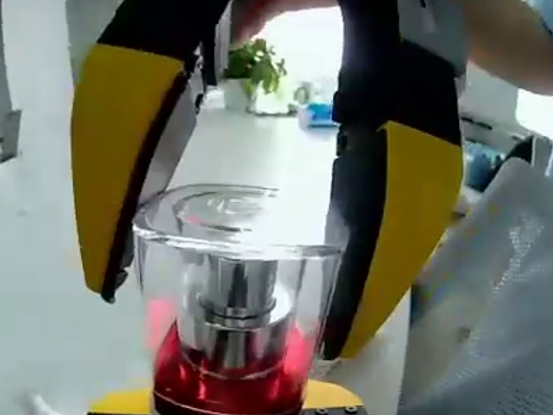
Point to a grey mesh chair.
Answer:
[511,359]

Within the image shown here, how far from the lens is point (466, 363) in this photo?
0.177m

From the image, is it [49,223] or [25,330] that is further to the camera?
[49,223]

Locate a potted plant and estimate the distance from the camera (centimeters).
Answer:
(252,66), 106.2 centimeters

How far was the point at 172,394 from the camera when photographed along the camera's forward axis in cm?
5.4

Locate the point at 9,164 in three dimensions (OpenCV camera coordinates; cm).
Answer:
(-87.4, -18.6, 69.0)

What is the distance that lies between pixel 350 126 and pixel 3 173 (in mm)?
997

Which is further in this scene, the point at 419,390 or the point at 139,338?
the point at 139,338

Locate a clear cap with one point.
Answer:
(235, 320)

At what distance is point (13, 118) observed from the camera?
1.377 meters

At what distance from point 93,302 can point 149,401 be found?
209mm

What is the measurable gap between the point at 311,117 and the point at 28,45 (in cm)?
267.4

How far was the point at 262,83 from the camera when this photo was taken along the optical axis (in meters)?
1.108

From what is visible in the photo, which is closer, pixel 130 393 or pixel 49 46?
pixel 130 393

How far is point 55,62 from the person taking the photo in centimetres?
197.7

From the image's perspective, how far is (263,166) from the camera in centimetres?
55.3

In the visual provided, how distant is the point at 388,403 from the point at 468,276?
131mm

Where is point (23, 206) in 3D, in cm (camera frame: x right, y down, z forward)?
(-46.6, -1.9, 40.7)

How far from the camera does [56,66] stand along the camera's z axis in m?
2.006

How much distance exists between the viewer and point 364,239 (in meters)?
0.059
